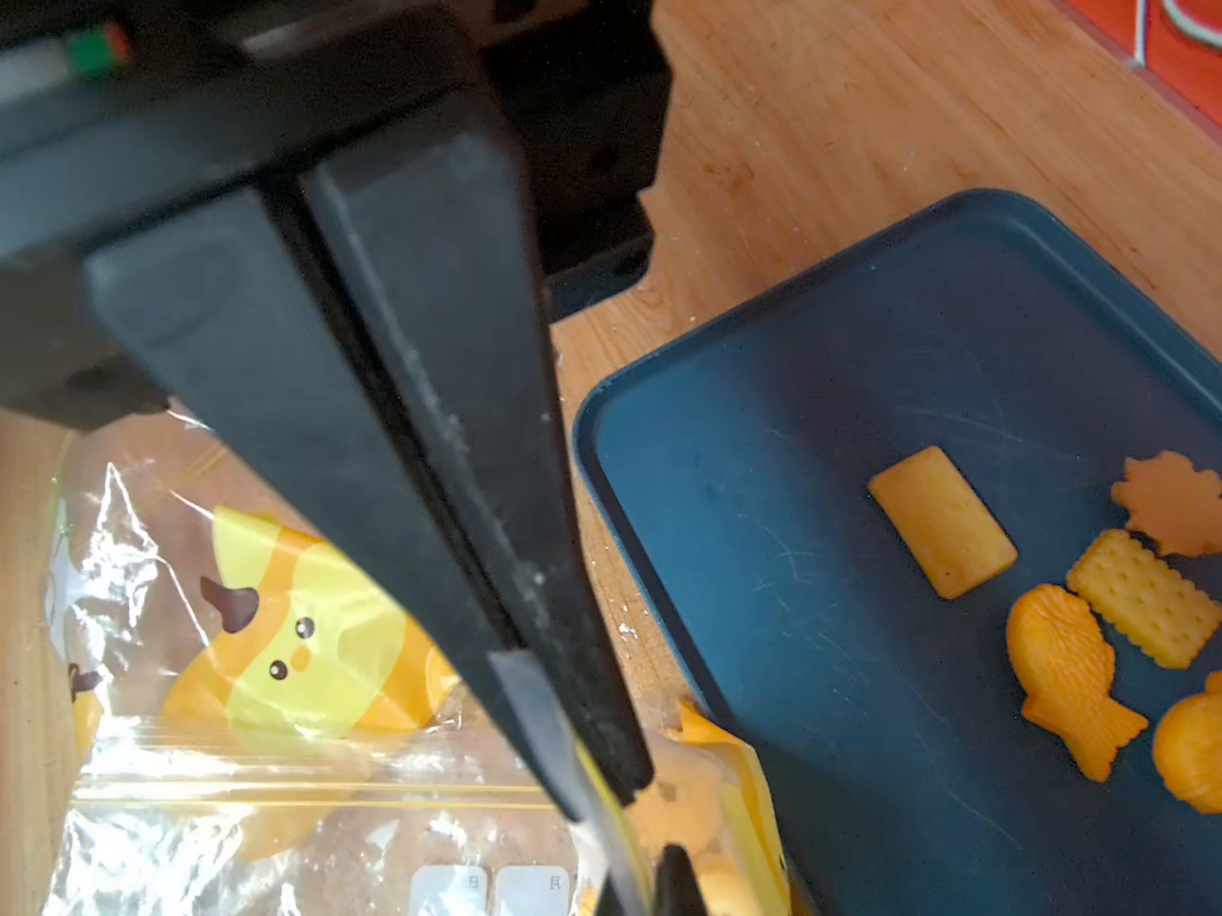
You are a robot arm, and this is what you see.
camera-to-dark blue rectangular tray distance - 275 mm.
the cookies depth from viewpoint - 248 mm.
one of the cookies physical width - 32 mm.
